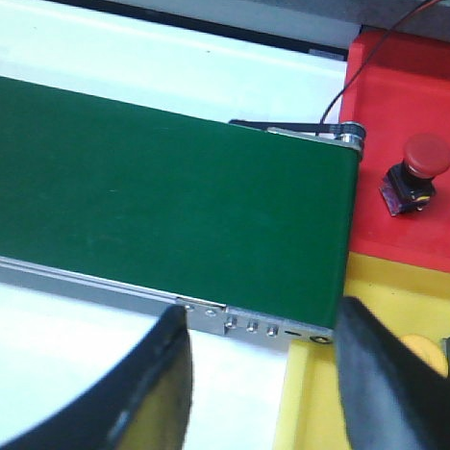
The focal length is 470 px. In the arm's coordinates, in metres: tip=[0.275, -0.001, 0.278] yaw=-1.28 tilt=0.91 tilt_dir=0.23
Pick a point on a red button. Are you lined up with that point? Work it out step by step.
Red button: pixel (428, 154)
Spot straight below the gripper: (242, 447)
Error right in the picture ≈ 0.144 m
Error up in the picture ≈ 0.197 m
Picture right, in the arm's axes = (cos(yaw), sin(yaw)) = (cos(-1.28), sin(-1.28)) = (0.287, -0.958)
Picture up, in the arm's axes = (-sin(yaw), cos(yaw)) = (0.958, 0.287)
Move = error right × picture right + error up × picture up = 0.144 × (0.287, -0.958) + 0.197 × (0.958, 0.287) = (0.230, -0.081) m
New position = tip + move = (0.275, -0.001) + (0.230, -0.081) = (0.505, -0.082) m
Length of the move = √(0.230² + (-0.081)²) = 0.244 m
Lined up (within 0.02 m)? 0.244 ≥ 0.02, so no
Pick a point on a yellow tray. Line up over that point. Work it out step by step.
Yellow tray: pixel (428, 303)
Spot straight below the gripper: (242, 447)
Error right in the picture ≈ 0.153 m
Error up in the picture ≈ 0.104 m
Picture right, in the arm's axes = (cos(yaw), sin(yaw)) = (cos(-1.28), sin(-1.28)) = (0.287, -0.958)
Picture up, in the arm's axes = (-sin(yaw), cos(yaw)) = (0.958, 0.287)
Move = error right × picture right + error up × picture up = 0.153 × (0.287, -0.958) + 0.104 × (0.958, 0.287) = (0.144, -0.117) m
New position = tip + move = (0.275, -0.001) + (0.144, -0.117) = (0.419, -0.118) m
Length of the move = √(0.144² + (-0.117)²) = 0.186 m
Lined up already (within 0.02 m)? 0.186 ≥ 0.02, so no
